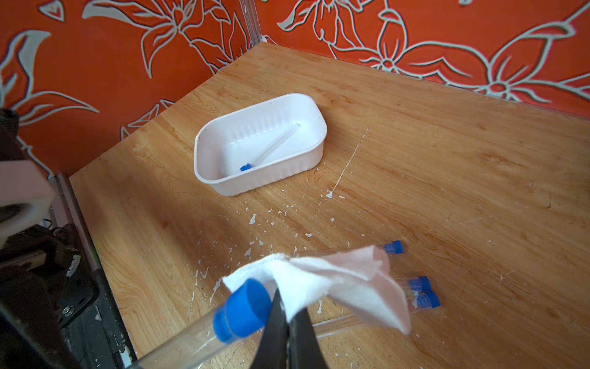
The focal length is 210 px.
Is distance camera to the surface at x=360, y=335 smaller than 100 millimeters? no
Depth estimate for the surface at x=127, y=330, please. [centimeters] around 30.0 centimeters
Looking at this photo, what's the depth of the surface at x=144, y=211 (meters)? around 0.421 meters
